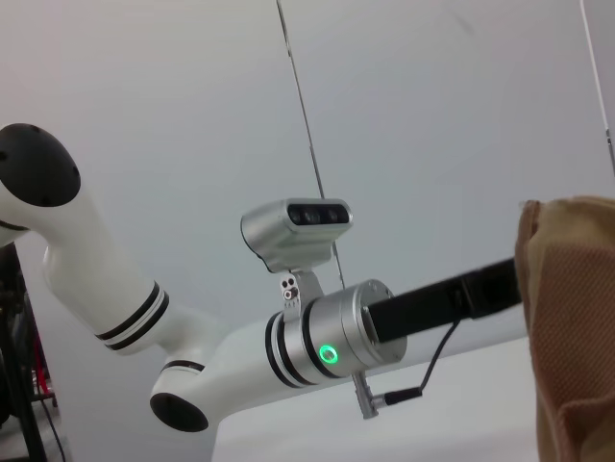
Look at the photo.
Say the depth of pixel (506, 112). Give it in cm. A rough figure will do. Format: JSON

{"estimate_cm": 80}

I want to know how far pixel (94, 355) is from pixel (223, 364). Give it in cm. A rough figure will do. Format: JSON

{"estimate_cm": 38}

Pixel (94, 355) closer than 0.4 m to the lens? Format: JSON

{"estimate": false}

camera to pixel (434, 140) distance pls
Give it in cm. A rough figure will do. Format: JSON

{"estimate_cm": 80}

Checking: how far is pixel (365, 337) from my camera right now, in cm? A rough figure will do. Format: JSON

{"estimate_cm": 41}

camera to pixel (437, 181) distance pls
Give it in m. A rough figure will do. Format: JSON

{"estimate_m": 0.80}

